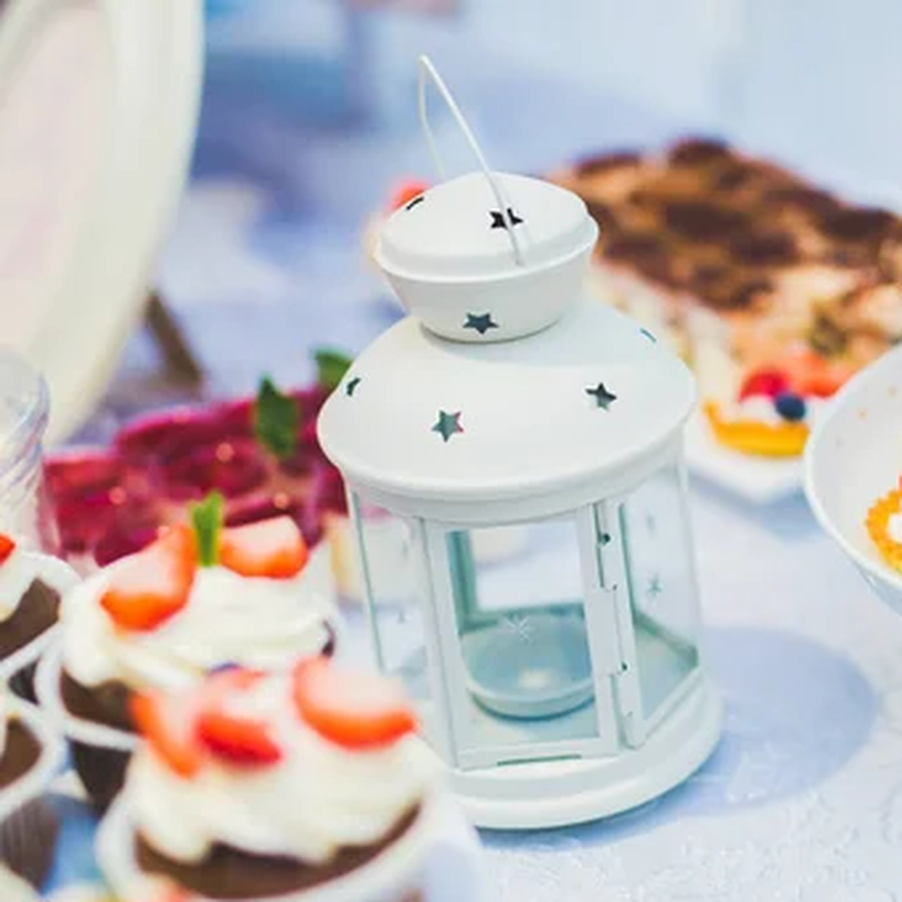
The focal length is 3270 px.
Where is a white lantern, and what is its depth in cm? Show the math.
Location: (527, 509)
Opposite edges: (427, 64), (580, 821)
Apparent span = sqrt((580 - 427)^2 + (821 - 64)^2) = 772 px
Physical span ≈ 21.0 cm
Distance from the camera = focal length * physical span / apparent span = 3270 * 21.0 / 772 = 89.0 cm
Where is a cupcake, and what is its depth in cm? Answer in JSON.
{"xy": [287, 813], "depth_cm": 75.5}
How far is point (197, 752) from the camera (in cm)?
75.5
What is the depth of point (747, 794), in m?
0.94
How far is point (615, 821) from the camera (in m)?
0.93
